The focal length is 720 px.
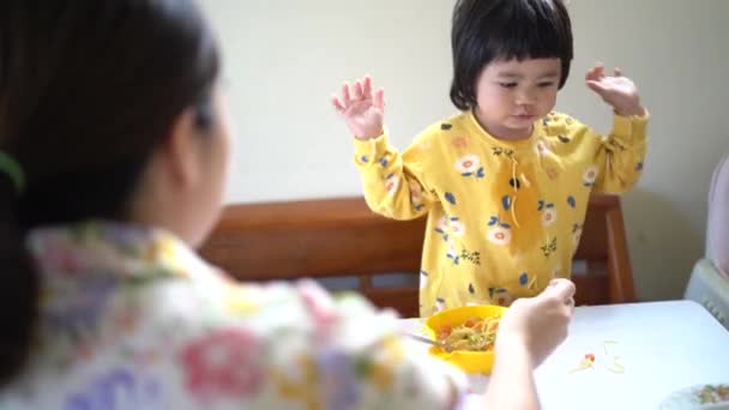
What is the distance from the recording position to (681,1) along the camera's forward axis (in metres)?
1.67

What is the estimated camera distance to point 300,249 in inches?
66.4

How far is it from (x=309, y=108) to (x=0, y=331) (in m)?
1.32

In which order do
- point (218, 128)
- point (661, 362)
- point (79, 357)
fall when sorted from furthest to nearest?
point (661, 362), point (218, 128), point (79, 357)

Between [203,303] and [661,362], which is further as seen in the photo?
[661,362]

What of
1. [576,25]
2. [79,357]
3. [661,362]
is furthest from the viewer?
[576,25]

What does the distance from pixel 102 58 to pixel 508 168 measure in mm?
906

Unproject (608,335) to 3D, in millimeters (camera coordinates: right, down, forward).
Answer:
(408, 218, 1203)

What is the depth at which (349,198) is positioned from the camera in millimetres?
1757

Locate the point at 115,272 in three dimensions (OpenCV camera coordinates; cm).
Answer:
(-15, 4, 45)

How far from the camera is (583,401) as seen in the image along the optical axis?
1.02 meters

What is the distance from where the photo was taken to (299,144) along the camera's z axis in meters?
1.73

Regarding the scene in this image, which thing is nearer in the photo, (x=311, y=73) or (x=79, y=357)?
(x=79, y=357)

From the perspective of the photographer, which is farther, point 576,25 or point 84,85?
point 576,25

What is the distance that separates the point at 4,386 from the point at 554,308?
0.55m

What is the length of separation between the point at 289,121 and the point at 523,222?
0.68 metres

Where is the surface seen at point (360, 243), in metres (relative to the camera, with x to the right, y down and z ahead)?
(-0.01, 0.09, 1.68)

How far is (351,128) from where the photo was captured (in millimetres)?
1182

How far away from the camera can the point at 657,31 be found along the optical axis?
5.53 ft

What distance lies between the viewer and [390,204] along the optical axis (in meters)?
1.23

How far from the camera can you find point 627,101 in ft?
4.13

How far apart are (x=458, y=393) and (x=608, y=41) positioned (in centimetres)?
134

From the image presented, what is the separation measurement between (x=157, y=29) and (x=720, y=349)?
1043mm
